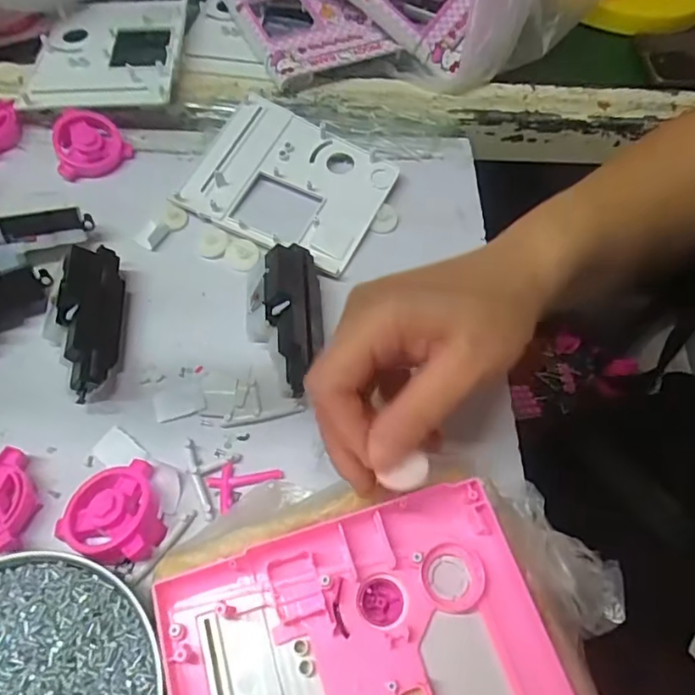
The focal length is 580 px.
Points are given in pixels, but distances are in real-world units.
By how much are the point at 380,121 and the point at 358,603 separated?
36.5 centimetres

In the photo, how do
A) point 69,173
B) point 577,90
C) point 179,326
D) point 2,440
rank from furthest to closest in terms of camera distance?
1. point 577,90
2. point 69,173
3. point 179,326
4. point 2,440

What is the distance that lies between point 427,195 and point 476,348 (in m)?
0.237

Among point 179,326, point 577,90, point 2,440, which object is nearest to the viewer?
point 2,440

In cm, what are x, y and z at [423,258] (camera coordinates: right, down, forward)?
(5.5, -6.4, 41.9)

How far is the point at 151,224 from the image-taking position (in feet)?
1.371

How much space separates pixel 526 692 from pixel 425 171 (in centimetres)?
35.5

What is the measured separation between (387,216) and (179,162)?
17.1cm

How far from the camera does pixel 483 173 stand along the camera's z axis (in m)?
0.526

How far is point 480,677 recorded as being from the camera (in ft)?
0.855

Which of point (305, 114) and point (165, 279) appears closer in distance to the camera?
point (165, 279)

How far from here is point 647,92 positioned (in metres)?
0.494

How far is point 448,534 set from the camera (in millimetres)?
287

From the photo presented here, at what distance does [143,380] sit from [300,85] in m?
0.287

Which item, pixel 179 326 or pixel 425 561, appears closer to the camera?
pixel 425 561

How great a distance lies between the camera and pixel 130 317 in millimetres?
382

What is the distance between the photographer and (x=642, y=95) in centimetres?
49.3

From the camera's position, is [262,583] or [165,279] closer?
[262,583]

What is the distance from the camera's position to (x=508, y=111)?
0.480m

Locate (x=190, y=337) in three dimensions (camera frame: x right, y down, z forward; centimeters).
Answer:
(-10.3, -0.6, 37.7)

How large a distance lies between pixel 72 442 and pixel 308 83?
1.117 feet

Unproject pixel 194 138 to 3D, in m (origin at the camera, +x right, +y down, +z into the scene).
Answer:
(-0.122, -0.166, 0.459)

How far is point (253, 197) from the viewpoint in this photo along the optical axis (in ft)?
1.422
